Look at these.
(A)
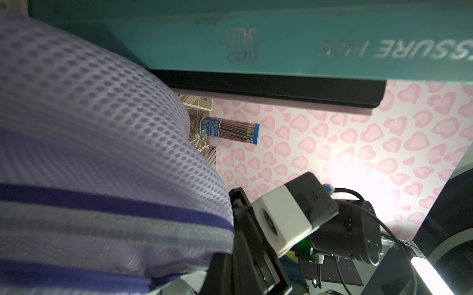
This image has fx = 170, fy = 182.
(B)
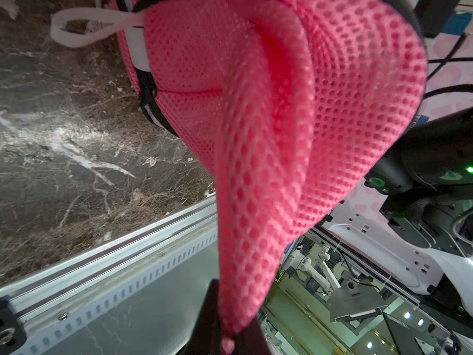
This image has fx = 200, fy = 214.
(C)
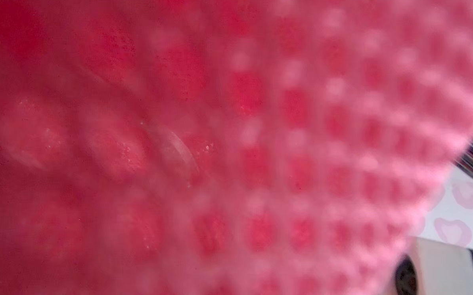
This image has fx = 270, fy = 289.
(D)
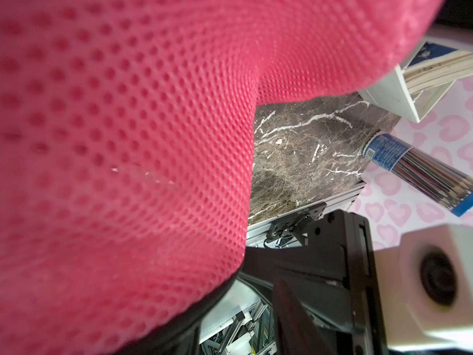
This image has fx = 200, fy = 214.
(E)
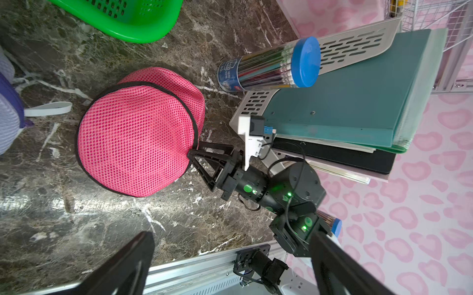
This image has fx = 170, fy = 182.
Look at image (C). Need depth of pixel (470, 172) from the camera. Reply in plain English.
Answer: Measured from the camera, pixel (470, 172) is 17.2 inches away.
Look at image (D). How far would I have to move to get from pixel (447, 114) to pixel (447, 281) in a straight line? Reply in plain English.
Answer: Going straight from pixel (447, 114) to pixel (447, 281) covers 25.5 inches.
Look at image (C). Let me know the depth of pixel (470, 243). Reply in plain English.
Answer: The depth at pixel (470, 243) is 24.8 inches.
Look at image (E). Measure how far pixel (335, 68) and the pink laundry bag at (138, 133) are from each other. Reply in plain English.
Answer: The pink laundry bag at (138, 133) lies at a distance from pixel (335, 68) of about 14.6 inches.
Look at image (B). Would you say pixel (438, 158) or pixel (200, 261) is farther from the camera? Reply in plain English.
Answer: For pixel (438, 158) versus pixel (200, 261), the deeper object is pixel (200, 261).
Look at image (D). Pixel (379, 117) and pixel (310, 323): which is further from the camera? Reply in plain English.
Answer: Between pixel (310, 323) and pixel (379, 117), the one that lies farther from the camera is pixel (379, 117).
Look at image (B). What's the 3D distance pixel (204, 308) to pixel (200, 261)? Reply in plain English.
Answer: A string stretched from pixel (204, 308) to pixel (200, 261) would measure 15.0 inches.
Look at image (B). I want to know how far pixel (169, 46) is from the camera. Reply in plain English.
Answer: Measured from the camera, pixel (169, 46) is 4.0 inches away.
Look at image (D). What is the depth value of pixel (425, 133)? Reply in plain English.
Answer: Relative to the camera, pixel (425, 133) sits at a depth of 21.0 inches.
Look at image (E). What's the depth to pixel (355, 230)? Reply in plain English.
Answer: The distance between the lens and pixel (355, 230) is 27.4 inches.
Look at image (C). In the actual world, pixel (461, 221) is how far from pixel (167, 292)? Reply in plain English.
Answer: Straight-line distance, pixel (461, 221) to pixel (167, 292): 29.8 inches.
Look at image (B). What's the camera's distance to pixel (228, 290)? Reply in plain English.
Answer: Seen from the camera, pixel (228, 290) lies at a depth of 2.6 inches.
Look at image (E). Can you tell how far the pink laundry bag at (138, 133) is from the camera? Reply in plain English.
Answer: Seen from the camera, the pink laundry bag at (138, 133) lies at a depth of 9.8 inches.
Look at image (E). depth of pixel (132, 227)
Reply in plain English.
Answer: The picture puts pixel (132, 227) at a depth of 12.7 inches.
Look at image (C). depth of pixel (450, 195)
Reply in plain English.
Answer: From the lens, pixel (450, 195) is about 25.2 inches away.
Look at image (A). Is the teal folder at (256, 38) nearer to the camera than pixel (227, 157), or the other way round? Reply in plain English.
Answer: Looking at pixel (227, 157) and the teal folder at (256, 38), what sits nearer the lens is the teal folder at (256, 38).
